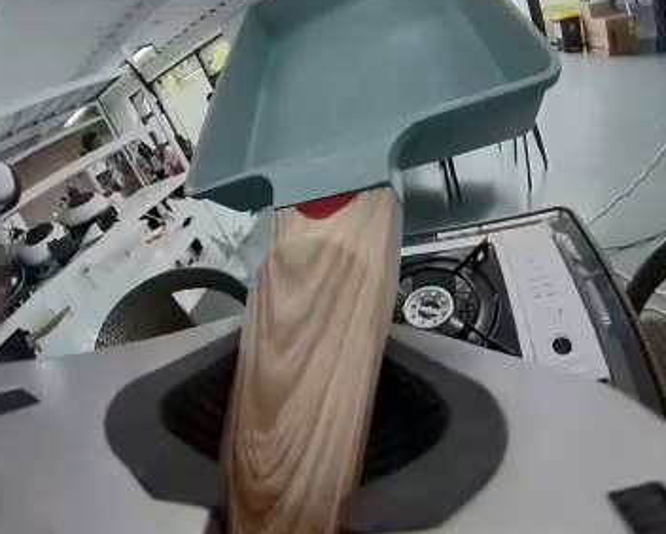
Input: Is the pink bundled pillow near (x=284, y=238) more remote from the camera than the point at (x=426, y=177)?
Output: I can't tell, because I don't see any pink bundled pillow.
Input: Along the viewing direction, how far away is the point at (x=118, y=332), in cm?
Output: about 79 centimeters
